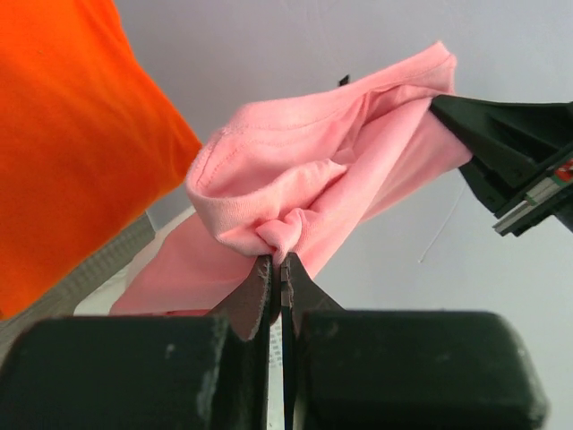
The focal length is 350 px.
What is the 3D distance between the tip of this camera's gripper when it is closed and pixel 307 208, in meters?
0.03

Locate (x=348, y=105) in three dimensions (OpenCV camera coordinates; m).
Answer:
(0.035, -0.064, 0.201)

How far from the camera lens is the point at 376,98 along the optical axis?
0.21m

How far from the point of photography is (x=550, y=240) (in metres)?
0.42

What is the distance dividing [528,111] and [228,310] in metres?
0.23

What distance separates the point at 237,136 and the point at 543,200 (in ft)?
0.58

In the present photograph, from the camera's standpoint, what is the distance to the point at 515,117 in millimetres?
219

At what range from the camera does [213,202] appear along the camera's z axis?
13.0 centimetres

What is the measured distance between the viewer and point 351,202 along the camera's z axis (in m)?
0.16

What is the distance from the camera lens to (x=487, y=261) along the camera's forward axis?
1.452 ft

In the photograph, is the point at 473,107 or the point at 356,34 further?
the point at 356,34

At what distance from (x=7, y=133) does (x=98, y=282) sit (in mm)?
198

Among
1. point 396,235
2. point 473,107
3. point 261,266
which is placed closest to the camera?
point 261,266

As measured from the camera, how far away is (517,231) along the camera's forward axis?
229 millimetres

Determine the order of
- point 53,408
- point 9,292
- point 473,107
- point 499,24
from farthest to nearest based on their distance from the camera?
1. point 499,24
2. point 473,107
3. point 9,292
4. point 53,408

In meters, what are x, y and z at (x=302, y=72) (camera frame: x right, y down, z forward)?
(0.017, -0.167, 0.405)

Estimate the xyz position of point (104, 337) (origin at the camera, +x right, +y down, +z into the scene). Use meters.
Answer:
(-0.017, 0.011, 0.032)

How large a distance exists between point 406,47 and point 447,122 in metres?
0.20

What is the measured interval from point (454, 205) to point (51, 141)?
409 mm

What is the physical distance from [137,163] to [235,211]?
164mm

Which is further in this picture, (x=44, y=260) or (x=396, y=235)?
(x=396, y=235)

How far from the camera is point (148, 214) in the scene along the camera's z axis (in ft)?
1.42

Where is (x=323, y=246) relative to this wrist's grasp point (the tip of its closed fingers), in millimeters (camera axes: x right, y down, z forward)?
(19, -5, 6)

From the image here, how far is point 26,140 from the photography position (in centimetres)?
18.4

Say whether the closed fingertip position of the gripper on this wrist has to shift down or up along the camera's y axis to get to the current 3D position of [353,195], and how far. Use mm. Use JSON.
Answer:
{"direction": "up", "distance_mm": 28}

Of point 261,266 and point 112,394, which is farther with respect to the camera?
point 261,266

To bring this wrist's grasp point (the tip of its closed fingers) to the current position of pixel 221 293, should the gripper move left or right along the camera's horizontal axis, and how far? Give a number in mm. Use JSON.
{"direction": "left", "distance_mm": 27}
